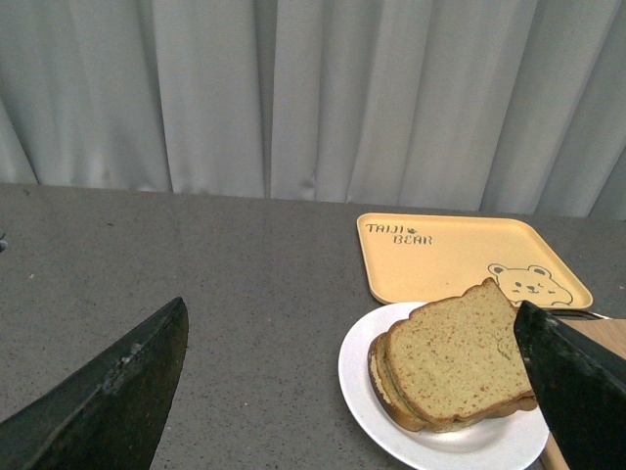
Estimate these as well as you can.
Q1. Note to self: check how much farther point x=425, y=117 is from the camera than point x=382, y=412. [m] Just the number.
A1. 0.285

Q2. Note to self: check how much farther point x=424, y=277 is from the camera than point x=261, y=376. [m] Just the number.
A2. 0.157

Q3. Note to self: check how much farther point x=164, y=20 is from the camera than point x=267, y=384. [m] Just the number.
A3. 0.167

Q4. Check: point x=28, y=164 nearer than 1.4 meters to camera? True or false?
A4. true

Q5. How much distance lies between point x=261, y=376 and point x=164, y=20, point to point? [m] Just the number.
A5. 0.519

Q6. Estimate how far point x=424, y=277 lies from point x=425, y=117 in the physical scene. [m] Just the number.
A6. 0.273

